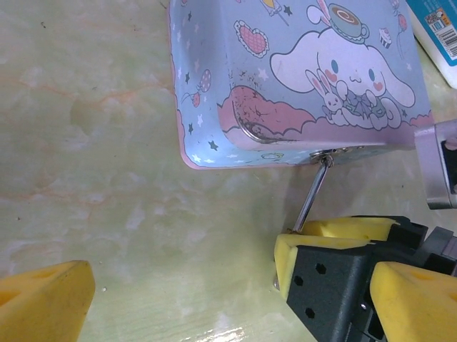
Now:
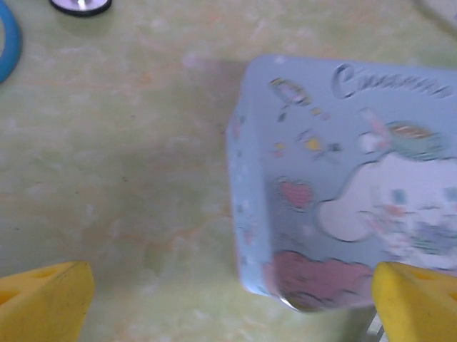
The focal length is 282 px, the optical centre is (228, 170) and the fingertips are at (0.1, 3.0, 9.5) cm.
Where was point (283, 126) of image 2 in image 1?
out of view
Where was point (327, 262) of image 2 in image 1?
[278, 104]
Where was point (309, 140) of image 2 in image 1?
out of view
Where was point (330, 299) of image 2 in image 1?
[281, 133]
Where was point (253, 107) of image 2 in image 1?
out of view
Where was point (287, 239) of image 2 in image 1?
[246, 76]
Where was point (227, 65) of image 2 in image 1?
out of view
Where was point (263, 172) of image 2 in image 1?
[225, 11]
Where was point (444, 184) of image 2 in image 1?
[367, 65]
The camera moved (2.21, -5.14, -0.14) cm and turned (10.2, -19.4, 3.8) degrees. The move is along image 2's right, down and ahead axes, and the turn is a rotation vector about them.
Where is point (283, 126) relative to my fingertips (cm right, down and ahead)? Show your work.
Same point in image 1: out of view, so can't triangulate
Depth by eye ≈ 13.9 cm
Right of the camera = (x − centre x) × depth / focal length = (283 − 228) × 13.9 / 282 = 2.7 cm
Down from the camera = (y − centre y) × depth / focal length = (126 − 170) × 13.9 / 282 = -2.2 cm
From the fingertips = (right, down, depth) − fingertips = (2.7, -2.2, 13.9) − (0.1, 3.0, 9.5) = (2.6, -5.2, 4.4) cm
If I closed now, would that point be between the fingertips? no
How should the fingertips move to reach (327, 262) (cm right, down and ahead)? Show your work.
Same point in image 1: (278, 104)
Lens distortion: small
With the camera's turn undone = (278, 104) rotated by (-10.2, 19.4, -3.8) degrees = (381, 144)
Shift in y = 144 − 262 = -118 px
Pixels from centre = 144 − 170 = -26 px
Depth = (focal length × move down − pixels from centre × move ahead) / shift = (282 × (-5.14) − (-26) × (-0.14)) / (-118) = (-1449.48 − 3.64) / (-118) = -1453.12 / (-118) = 12.3 cm
Right of the camera = (x − centre x) × depth / focal length = (327 − 228) × 12.3 / 282 = 4.3 cm
Down from the camera = (y − centre y) × depth / focal length = (262 − 170) × 12.3 / 282 = 4.0 cm
From the fingertips = (right, down, depth) − fingertips = (4.3, 4.0, 12.3) − (0.1, 3.0, 9.5) = (4.2, 1.0, 2.8) cm
If I closed now, would that point be between the fingertips? no
